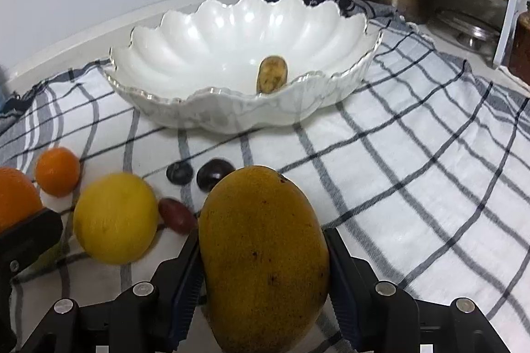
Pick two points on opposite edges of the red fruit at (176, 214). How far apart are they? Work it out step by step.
Physical size ≈ 1.9 cm
Edge pixels: (169, 229), (182, 203)
Size in the image = √((182 − 169)² + (229 − 203)²) = 29 px
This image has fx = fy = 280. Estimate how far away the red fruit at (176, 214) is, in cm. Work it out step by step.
Depth = focal length × physical size ÷ size in the image = 280 × 1.9 ÷ 29 = 18.3 cm
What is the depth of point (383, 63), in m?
0.342
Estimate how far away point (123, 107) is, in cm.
30.2
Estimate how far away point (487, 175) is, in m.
0.198
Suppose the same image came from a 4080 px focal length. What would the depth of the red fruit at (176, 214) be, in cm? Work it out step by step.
Depth = focal length × physical size ÷ size in the image = 4080 × 1.9 ÷ 29 = 267.3 cm
